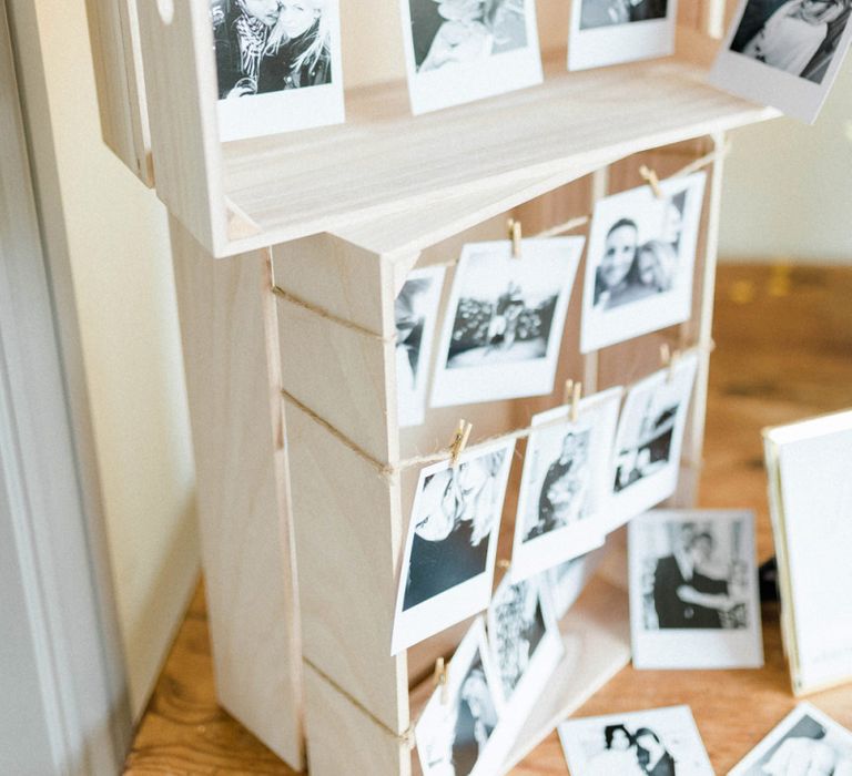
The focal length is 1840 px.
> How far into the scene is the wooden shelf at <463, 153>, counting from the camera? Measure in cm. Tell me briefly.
It's about 104.2 centimetres away.
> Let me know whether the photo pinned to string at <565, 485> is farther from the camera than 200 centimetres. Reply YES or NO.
NO
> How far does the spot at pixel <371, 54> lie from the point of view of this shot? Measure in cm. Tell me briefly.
Estimated at 115.5 centimetres.
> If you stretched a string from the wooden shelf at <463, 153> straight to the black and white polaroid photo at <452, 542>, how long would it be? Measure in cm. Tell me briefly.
Around 22.4 centimetres, point to point.
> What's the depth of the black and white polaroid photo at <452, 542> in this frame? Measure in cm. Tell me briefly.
The camera is 106.3 centimetres from the black and white polaroid photo at <452, 542>.
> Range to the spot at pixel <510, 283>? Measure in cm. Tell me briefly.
About 110.8 centimetres.
